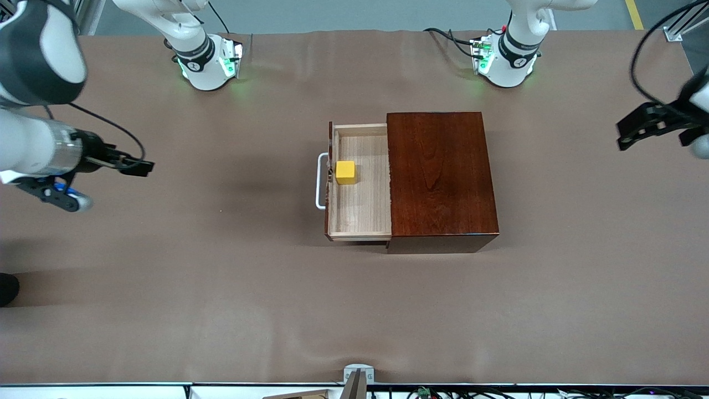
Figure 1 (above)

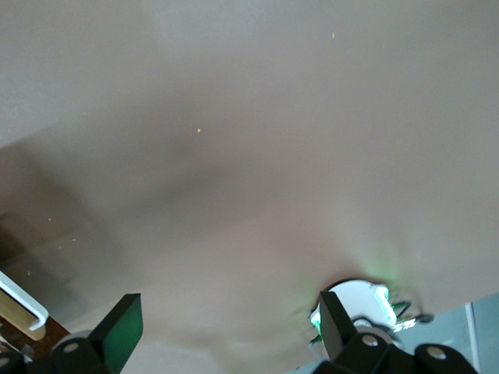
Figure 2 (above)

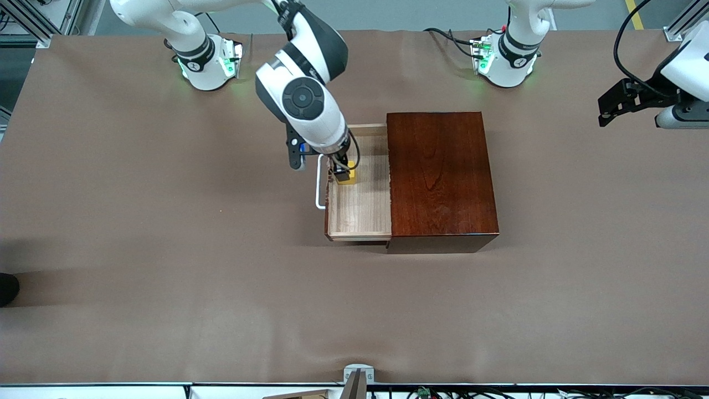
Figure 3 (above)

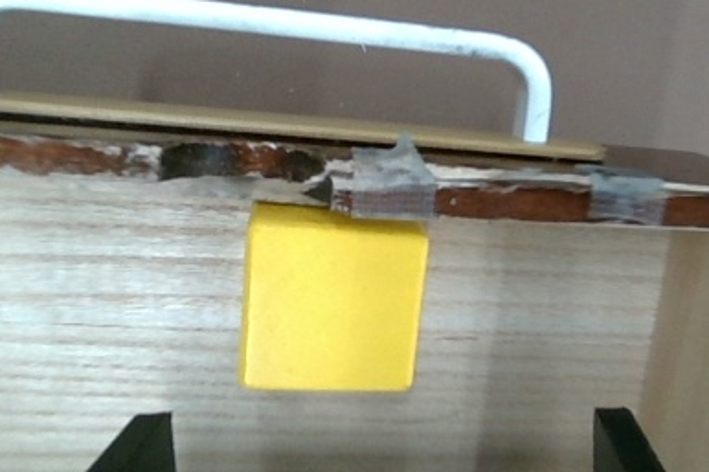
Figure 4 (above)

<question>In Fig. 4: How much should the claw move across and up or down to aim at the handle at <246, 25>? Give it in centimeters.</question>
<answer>left by 3.8cm and up by 9.3cm</answer>
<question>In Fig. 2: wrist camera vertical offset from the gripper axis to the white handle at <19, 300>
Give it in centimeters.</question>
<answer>down by 12.6cm</answer>
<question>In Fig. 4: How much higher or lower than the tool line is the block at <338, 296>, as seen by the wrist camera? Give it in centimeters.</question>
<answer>up by 2.3cm</answer>
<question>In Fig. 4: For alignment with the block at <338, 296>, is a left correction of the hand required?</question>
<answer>yes</answer>
